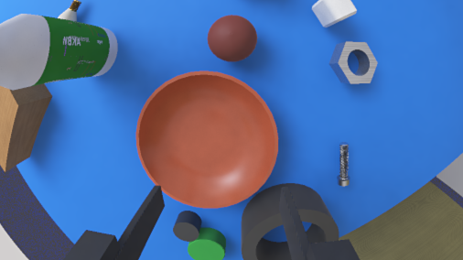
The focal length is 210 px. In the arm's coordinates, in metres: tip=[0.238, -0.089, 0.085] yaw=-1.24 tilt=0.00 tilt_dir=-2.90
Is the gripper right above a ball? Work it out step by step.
Ball: pixel (231, 37)
Where the gripper would land: (229, 137)
Offset right in the picture ≈ 0.003 m
Offset up in the picture ≈ 0.087 m
Picture right, in the arm's axes = (cos(yaw), sin(yaw)) = (cos(-1.24), sin(-1.24)) = (0.325, -0.946)
Picture up, in the arm's axes = (-sin(yaw), cos(yaw)) = (0.946, 0.325)
Move = offset right × picture right + offset up × picture up = 0.003 × (0.325, -0.946) + 0.087 × (0.946, 0.325) = (0.083, 0.025) m
Goal = tip + move = (0.238, -0.089) + (0.083, 0.025) = (0.321, -0.064) m
Length of the move = √(0.083² + 0.025²) = 0.087 m
Lined up (within 0.02 m)? 0.087 ≥ 0.02, so no
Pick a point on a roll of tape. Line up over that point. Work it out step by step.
Roll of tape: pixel (269, 218)
Where the gripper would land: (229, 137)
Offset right in the picture ≈ 0.036 m
Offset up in the picture ≈ -0.060 m
Picture right, in the arm's axes = (cos(yaw), sin(yaw)) = (cos(-1.24), sin(-1.24)) = (0.325, -0.946)
Picture up, in the arm's axes = (-sin(yaw), cos(yaw)) = (0.946, 0.325)
Move = offset right × picture right + offset up × picture up = 0.036 × (0.325, -0.946) + (-0.060) × (0.946, 0.325) = (-0.045, -0.054) m
Goal = tip + move = (0.238, -0.089) + (-0.045, -0.054) = (0.193, -0.143) m
Length of the move = √((-0.045)² + (-0.054)²) = 0.070 m
Lined up before the move (within 0.02 m)? 0.070 ≥ 0.02, so no
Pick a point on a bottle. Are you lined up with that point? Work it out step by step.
Bottle: pixel (49, 53)
Where the gripper would land: (229, 137)
Offset right in the picture ≈ -0.115 m
Offset up in the picture ≈ 0.090 m
Picture right, in the arm's axes = (cos(yaw), sin(yaw)) = (cos(-1.24), sin(-1.24)) = (0.325, -0.946)
Picture up, in the arm's axes = (-sin(yaw), cos(yaw)) = (0.946, 0.325)
Move = offset right × picture right + offset up × picture up = -0.115 × (0.325, -0.946) + 0.090 × (0.946, 0.325) = (0.048, 0.138) m
Goal = tip + move = (0.238, -0.089) + (0.048, 0.138) = (0.286, 0.049) m
Length of the move = √(0.048² + 0.138²) = 0.146 m
Lined up (within 0.02 m)? 0.146 ≥ 0.02, so no
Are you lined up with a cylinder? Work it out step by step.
Cylinder: pixel (188, 226)
Where the gripper would land: (229, 137)
Offset right in the picture ≈ -0.049 m
Offset up in the picture ≈ -0.095 m
Picture right, in the arm's axes = (cos(yaw), sin(yaw)) = (cos(-1.24), sin(-1.24)) = (0.325, -0.946)
Picture up, in the arm's axes = (-sin(yaw), cos(yaw)) = (0.946, 0.325)
Move = offset right × picture right + offset up × picture up = -0.049 × (0.325, -0.946) + (-0.095) × (0.946, 0.325) = (-0.106, 0.015) m
Goal = tip + move = (0.238, -0.089) + (-0.106, 0.015) = (0.132, -0.074) m
Length of the move = √((-0.106)² + 0.015²) = 0.107 m
Lined up (within 0.02 m)? 0.107 ≥ 0.02, so no
